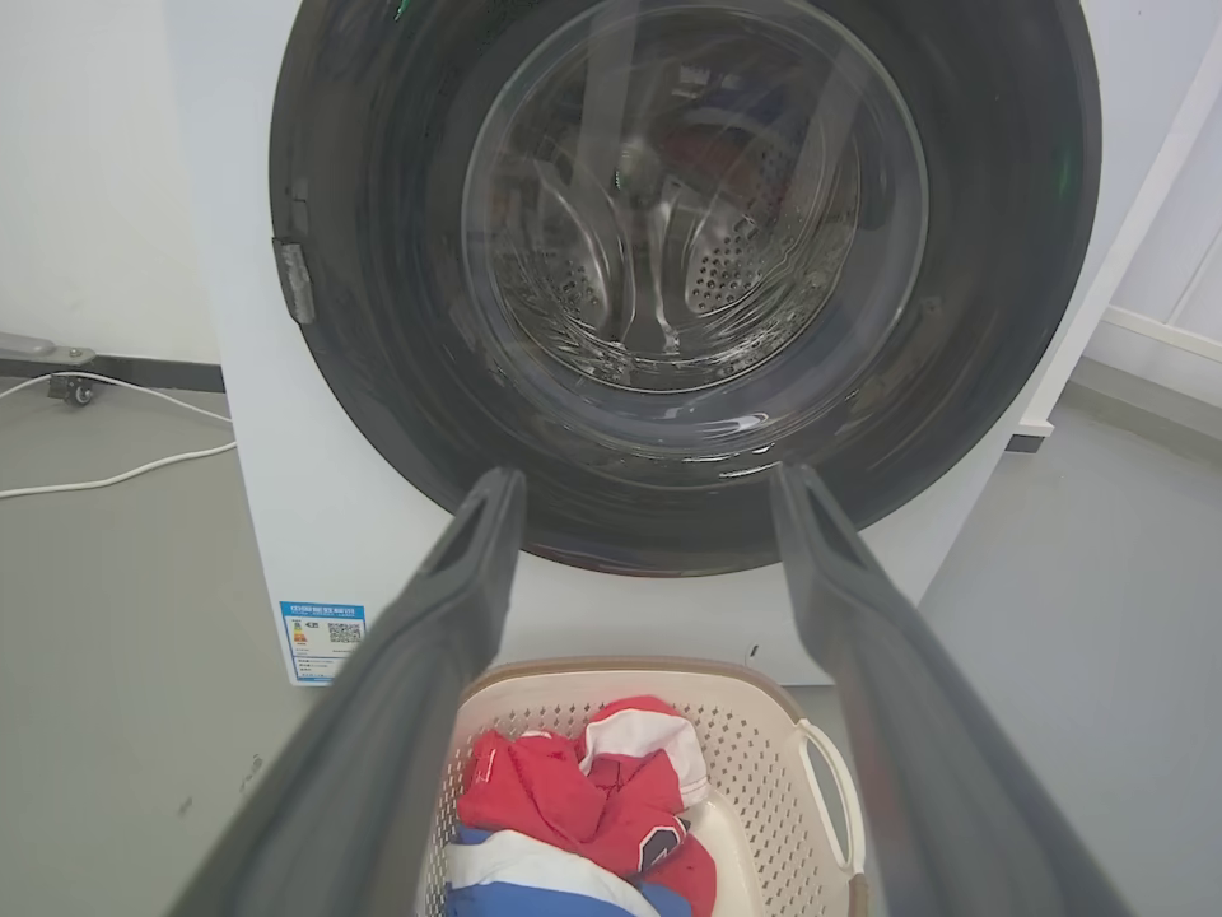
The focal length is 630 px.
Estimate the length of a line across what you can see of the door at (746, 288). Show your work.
True size ≈ 47.7 cm
Edges: (283, 288), (1069, 288)
Size in pixels = 1069 - 283 = 786 px
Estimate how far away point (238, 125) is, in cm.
33.1
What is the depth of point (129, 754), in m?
0.537
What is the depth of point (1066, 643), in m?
0.866
